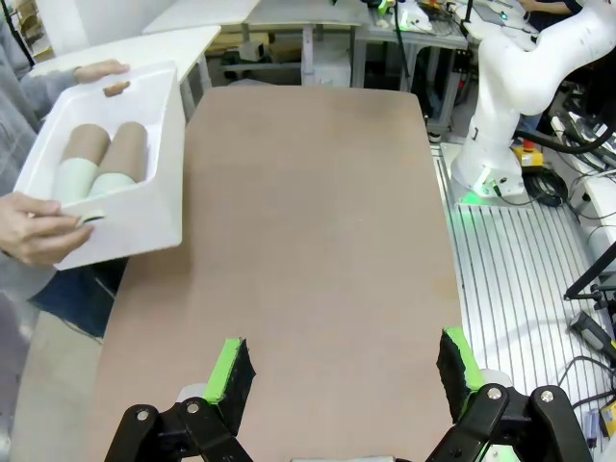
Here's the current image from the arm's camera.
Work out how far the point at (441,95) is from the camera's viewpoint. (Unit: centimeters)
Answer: 214.2
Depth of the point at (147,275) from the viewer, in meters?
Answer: 0.588
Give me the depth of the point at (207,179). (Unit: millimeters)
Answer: 722
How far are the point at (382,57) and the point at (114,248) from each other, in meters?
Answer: 2.603
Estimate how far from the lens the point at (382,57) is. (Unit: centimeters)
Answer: 243.0
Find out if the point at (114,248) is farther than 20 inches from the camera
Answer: no
